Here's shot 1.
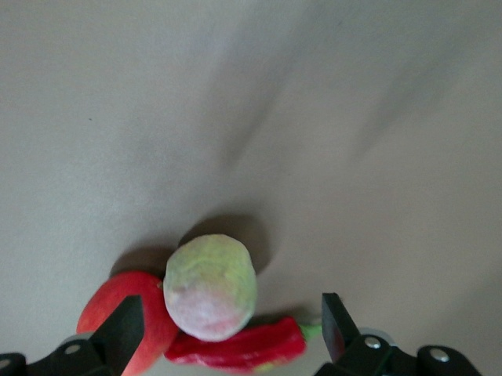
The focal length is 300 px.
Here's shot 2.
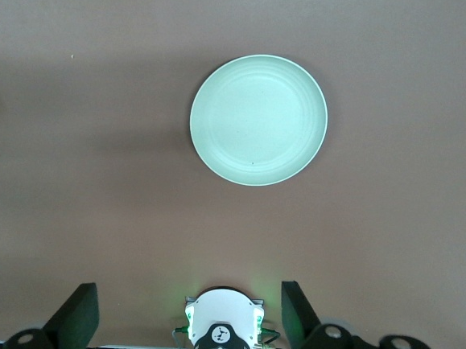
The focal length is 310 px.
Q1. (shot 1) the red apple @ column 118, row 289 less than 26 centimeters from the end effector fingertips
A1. Yes.

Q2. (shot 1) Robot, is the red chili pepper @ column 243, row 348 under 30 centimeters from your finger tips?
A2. Yes.

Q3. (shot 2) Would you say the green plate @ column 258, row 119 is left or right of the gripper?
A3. Hmm, right.

